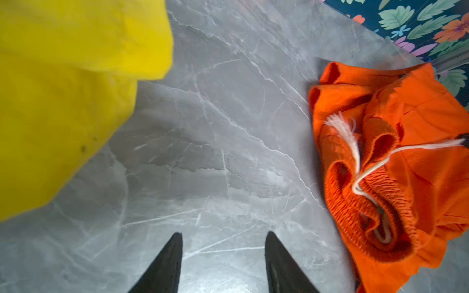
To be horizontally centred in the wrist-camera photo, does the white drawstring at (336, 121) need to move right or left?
Left.
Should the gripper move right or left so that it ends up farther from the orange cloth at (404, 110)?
Left.
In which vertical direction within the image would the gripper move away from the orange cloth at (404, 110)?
Down.
